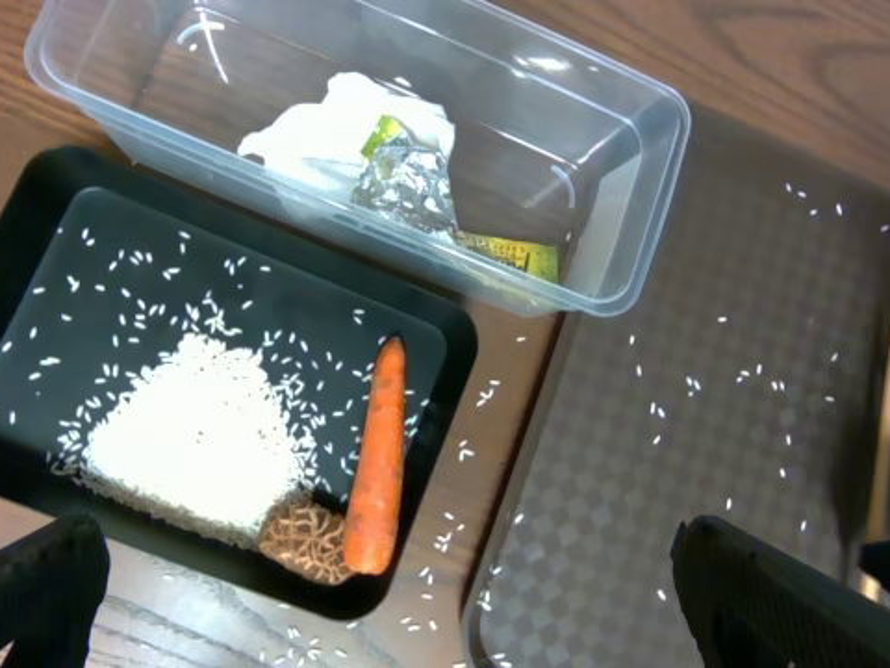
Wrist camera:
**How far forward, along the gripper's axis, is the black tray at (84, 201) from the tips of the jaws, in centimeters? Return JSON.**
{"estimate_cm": 29.1}

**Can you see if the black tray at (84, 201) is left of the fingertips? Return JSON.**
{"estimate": true}

